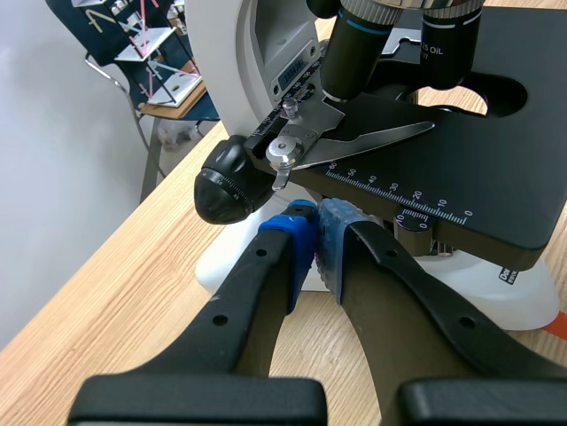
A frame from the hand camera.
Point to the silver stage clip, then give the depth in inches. x=354, y=143, 6.1 inches
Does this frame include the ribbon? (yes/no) no
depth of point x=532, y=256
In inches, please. 4.6 inches
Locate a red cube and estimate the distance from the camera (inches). I can't see the red cube here.
